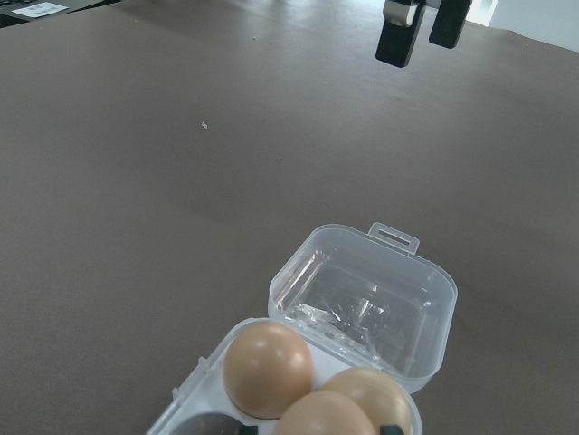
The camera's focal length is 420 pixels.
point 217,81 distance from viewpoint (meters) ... 0.516
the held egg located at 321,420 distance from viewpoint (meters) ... 0.149
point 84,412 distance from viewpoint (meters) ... 0.206
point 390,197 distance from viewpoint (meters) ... 0.383
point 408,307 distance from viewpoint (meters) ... 0.283
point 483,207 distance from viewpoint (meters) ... 0.391
